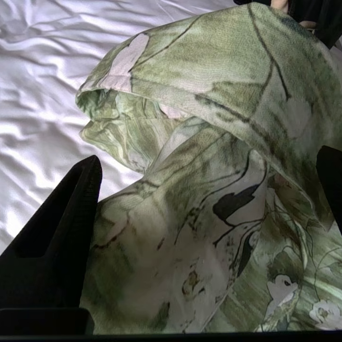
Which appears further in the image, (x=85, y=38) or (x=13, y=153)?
(x=85, y=38)

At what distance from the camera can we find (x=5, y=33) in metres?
0.450

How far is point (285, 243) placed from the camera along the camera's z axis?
280 millimetres

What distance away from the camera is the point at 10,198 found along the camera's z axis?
1.077ft

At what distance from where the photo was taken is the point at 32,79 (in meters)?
0.413

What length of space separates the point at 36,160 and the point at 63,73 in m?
0.140

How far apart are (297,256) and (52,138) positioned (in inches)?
11.75

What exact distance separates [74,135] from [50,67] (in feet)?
0.396

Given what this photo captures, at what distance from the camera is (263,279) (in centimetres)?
26.5

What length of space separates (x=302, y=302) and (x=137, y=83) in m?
0.299

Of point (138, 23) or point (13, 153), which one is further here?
point (138, 23)

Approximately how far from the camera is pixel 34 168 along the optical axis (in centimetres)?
34.9

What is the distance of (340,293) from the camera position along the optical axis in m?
0.333

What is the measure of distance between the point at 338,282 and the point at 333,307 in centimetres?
2.9

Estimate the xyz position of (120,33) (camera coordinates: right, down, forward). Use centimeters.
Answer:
(-7.8, -21.0, 47.7)

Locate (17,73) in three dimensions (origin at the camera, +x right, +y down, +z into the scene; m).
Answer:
(-0.201, -0.128, 0.414)

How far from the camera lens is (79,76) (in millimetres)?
422

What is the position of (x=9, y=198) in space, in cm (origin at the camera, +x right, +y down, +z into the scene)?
(-16.9, 2.9, 32.7)

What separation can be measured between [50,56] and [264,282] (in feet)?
1.298

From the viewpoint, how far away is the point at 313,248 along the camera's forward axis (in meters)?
0.349
